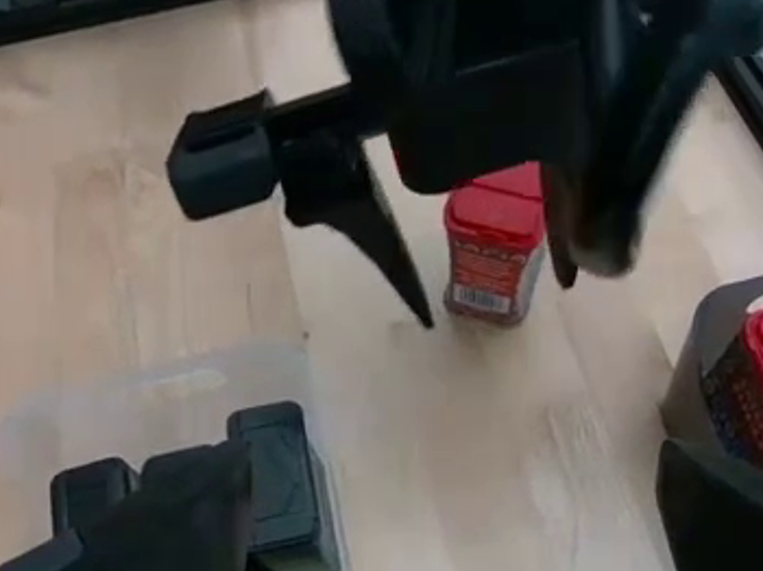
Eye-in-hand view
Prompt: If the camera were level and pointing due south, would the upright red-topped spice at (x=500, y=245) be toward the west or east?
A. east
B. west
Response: B. west

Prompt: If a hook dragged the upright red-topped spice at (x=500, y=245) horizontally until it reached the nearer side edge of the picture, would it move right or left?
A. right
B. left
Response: A. right

